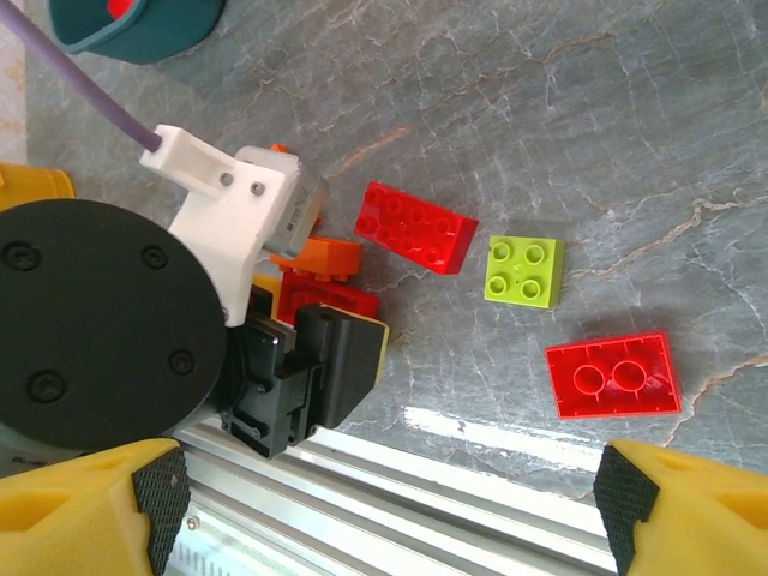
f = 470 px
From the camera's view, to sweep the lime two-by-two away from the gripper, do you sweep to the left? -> No.
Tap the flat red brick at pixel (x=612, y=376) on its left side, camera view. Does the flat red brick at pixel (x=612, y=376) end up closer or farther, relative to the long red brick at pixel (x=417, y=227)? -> Farther.
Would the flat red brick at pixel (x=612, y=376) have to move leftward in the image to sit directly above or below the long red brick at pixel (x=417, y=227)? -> Yes.
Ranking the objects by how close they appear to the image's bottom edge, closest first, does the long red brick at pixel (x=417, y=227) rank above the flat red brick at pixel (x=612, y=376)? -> No.
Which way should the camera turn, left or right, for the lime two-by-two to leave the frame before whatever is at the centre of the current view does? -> Left.
